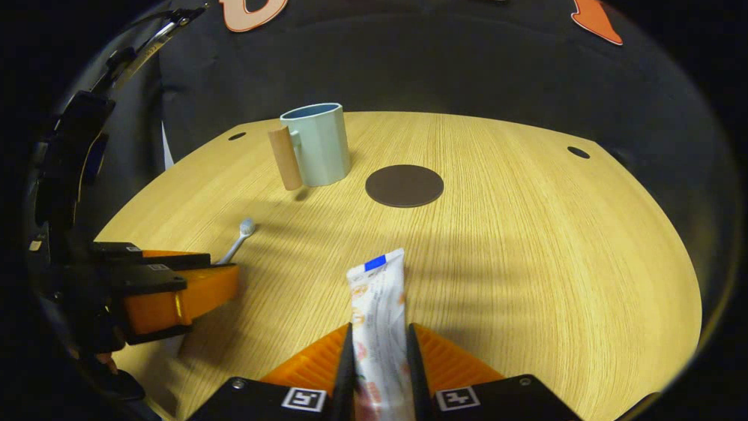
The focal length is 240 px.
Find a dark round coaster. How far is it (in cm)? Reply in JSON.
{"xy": [400, 184], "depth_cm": 28.1}
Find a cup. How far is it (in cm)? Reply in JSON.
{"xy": [310, 143], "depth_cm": 24.8}
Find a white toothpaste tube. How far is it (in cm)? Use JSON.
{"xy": [384, 387], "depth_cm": 9.6}
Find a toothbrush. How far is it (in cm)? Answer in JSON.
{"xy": [246, 226], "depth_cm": 23.7}
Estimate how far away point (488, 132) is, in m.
0.41
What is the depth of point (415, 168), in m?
0.31
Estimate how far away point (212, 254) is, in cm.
22.3
